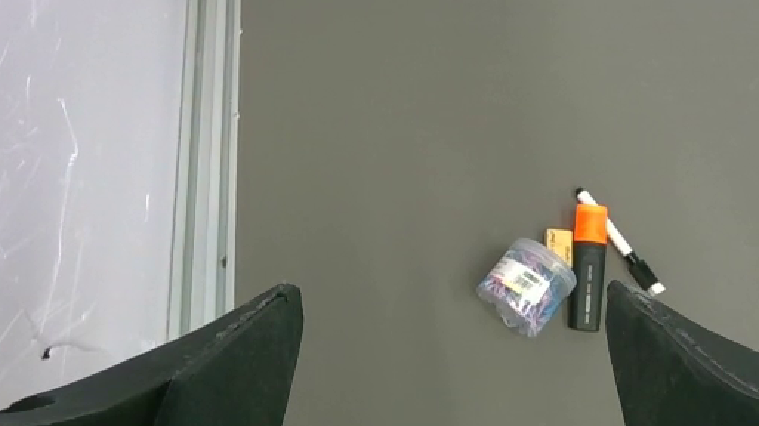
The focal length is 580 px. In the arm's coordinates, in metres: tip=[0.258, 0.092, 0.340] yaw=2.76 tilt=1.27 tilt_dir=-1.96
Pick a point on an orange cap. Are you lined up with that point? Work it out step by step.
Orange cap: pixel (589, 215)
Going straight down, the gripper lands at: (440, 410)
Error right in the picture ≈ 0.123 m
Error up in the picture ≈ 0.156 m
Picture right, in the arm's axes = (cos(yaw), sin(yaw)) = (cos(2.76), sin(2.76)) = (-0.928, 0.372)
Picture up, in the arm's axes = (-sin(yaw), cos(yaw)) = (-0.372, -0.928)
Move = error right × picture right + error up × picture up = 0.123 × (-0.928, 0.372) + 0.156 × (-0.372, -0.928) = (-0.172, -0.099) m
Target = tip + move = (0.258, 0.092) + (-0.172, -0.099) = (0.086, -0.007) m
Distance to move = √((-0.172)² + (-0.099)²) = 0.198 m
Lined up (within 0.02 m)? 0.198 ≥ 0.02, so no
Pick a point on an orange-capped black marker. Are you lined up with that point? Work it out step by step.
Orange-capped black marker: pixel (589, 255)
Going straight down, the gripper lands at: (440, 410)
Error right in the picture ≈ 0.121 m
Error up in the picture ≈ 0.122 m
Picture right, in the arm's axes = (cos(yaw), sin(yaw)) = (cos(2.76), sin(2.76)) = (-0.928, 0.372)
Picture up, in the arm's axes = (-sin(yaw), cos(yaw)) = (-0.372, -0.928)
Move = error right × picture right + error up × picture up = 0.121 × (-0.928, 0.372) + 0.122 × (-0.372, -0.928) = (-0.158, -0.068) m
Target = tip + move = (0.258, 0.092) + (-0.158, -0.068) = (0.100, 0.024) m
Distance to move = √((-0.158)² + (-0.068)²) = 0.172 m
Lined up (within 0.02 m)? 0.172 ≥ 0.02, so no
